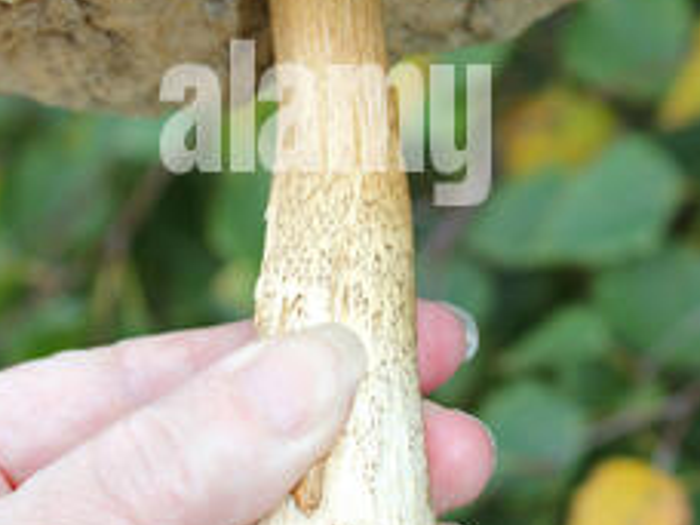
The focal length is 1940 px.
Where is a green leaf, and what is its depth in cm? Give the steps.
Pixel: (584, 210)
Edge pixels: (471, 244), (683, 182)
Apparent size = √((683 − 471)² + (244 − 182)²) = 221 px
Real size ≈ 4.4 cm
Depth = focal length × real size / apparent size = 1940 × 4.4 / 221 = 38.6 cm
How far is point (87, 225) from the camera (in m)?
0.45
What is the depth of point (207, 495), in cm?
30.0
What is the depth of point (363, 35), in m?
0.33
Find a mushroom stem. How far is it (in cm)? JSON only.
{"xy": [351, 271], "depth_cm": 31.8}
